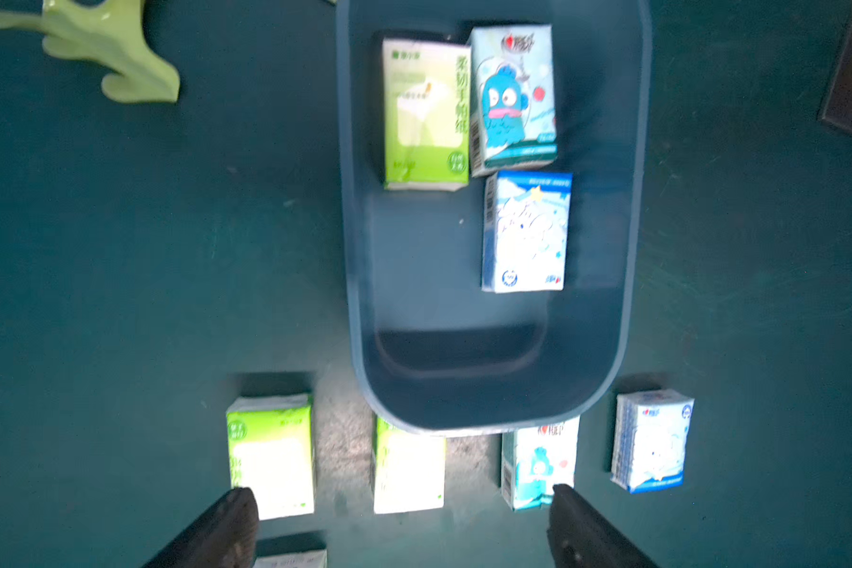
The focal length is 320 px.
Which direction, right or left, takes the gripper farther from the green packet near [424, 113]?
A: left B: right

A: left

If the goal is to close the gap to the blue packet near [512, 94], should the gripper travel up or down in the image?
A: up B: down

A: up

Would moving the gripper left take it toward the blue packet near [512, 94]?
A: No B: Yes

A: No

